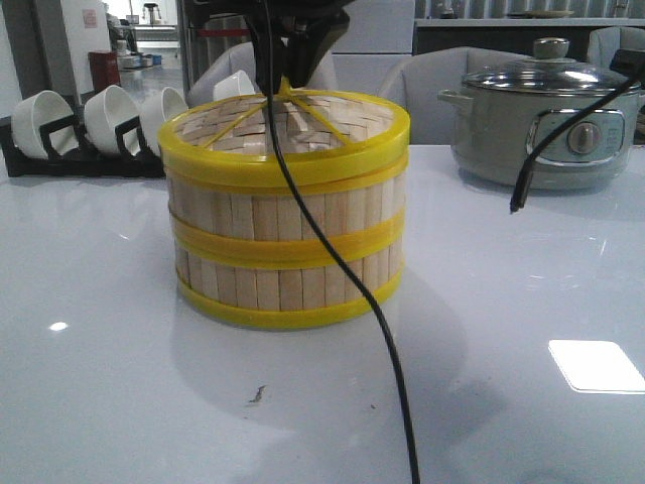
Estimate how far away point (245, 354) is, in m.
0.378
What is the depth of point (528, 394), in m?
0.335
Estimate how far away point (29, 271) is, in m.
0.500
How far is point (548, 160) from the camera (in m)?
0.641
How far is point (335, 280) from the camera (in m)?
0.393
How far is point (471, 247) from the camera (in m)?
0.546
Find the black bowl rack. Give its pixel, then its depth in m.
(70, 152), 0.844 m
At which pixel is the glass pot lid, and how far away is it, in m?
(551, 69), 0.698 m
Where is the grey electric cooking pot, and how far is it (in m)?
(504, 111), 0.659 m
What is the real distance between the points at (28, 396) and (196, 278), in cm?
14.3
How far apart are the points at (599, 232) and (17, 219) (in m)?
0.716
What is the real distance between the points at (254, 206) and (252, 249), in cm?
3.4
